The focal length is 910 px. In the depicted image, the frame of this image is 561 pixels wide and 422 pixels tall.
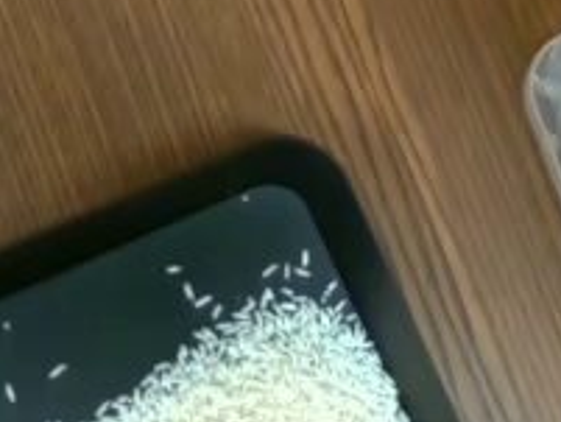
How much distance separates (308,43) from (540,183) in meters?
0.11

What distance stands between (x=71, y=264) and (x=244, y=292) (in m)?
0.06

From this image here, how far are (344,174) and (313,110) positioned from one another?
28 millimetres

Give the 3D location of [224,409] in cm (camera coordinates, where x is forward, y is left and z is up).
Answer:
(33.2, 2.0, -7.3)

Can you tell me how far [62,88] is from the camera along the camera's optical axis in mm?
346

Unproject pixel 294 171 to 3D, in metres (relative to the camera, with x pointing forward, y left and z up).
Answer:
(0.345, -0.006, 0.014)

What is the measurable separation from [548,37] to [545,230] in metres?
0.08

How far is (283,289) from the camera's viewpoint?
1.118ft

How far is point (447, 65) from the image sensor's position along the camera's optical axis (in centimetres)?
36.2

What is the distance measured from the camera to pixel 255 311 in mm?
339

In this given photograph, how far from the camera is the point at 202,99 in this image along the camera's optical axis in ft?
1.15

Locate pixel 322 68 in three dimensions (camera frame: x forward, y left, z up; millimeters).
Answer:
(357, -17, 53)

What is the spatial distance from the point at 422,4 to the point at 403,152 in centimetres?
6.0

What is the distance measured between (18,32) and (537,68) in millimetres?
194

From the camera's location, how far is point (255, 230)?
13.53 inches

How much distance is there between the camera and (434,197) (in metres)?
0.35

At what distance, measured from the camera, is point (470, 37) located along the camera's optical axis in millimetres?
365

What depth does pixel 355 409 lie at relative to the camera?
0.34 metres
